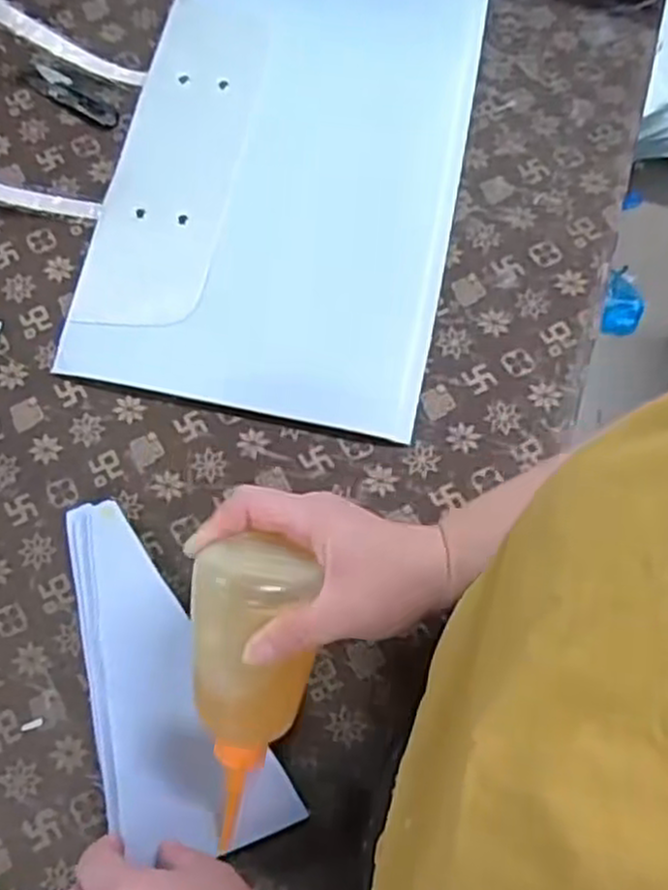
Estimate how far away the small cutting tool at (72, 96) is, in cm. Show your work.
Opposite edges: (29, 68), (119, 123)
Actual size parallel to the image plane ≈ 8.7 cm
Apparent size = √((119 − 29)² + (123 − 68)²) = 105 px
Focal length ≈ 760 px
Distance = focal length × actual size ÷ apparent size = 760 × 8.7 ÷ 105 = 63.0 cm
